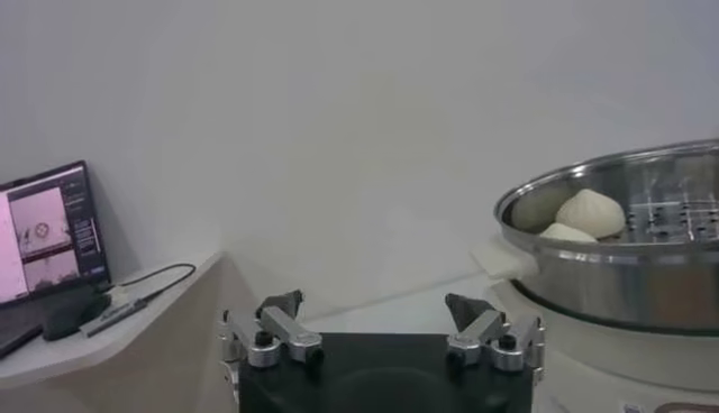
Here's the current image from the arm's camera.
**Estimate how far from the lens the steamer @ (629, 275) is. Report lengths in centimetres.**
27.7 centimetres

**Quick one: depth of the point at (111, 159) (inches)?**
29.7 inches

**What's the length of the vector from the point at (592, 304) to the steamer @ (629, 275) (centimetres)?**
4.2 centimetres

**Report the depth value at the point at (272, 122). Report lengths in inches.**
28.3 inches

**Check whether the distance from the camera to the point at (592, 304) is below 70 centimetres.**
yes

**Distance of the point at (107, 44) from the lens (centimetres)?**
71.1 centimetres

